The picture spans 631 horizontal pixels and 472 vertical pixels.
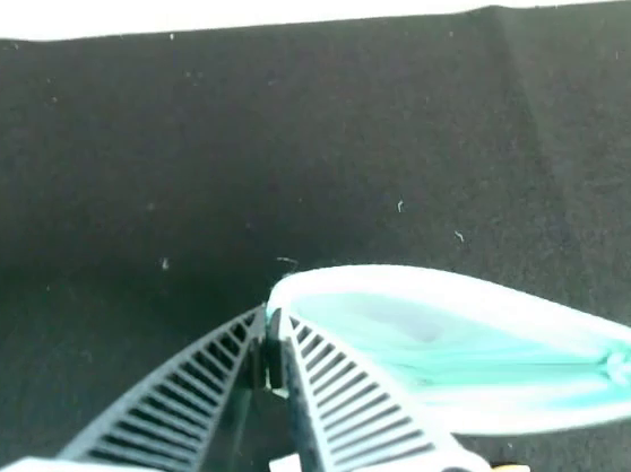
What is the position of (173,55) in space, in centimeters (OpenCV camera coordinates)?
(-10.9, -13.9, 39.8)

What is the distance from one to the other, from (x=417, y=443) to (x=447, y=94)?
342 millimetres

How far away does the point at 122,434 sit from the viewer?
87mm

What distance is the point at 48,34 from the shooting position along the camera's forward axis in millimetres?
401

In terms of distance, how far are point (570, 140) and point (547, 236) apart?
80 millimetres

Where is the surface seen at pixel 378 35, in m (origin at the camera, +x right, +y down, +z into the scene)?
(0.050, -0.159, 0.409)

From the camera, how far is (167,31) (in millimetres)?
408

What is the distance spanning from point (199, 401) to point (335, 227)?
25.1cm

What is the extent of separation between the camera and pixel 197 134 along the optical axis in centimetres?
37.1

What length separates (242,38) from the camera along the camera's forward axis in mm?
406

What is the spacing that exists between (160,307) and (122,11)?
23.6 cm

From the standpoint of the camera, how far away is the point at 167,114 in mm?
377

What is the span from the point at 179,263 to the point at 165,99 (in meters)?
0.131

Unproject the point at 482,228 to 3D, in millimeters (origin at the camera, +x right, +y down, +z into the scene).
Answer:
(113, -5, 346)

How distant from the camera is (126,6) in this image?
1.299ft

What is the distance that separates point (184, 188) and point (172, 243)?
0.042 m

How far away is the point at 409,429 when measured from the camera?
90mm

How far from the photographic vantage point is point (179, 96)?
1.259ft
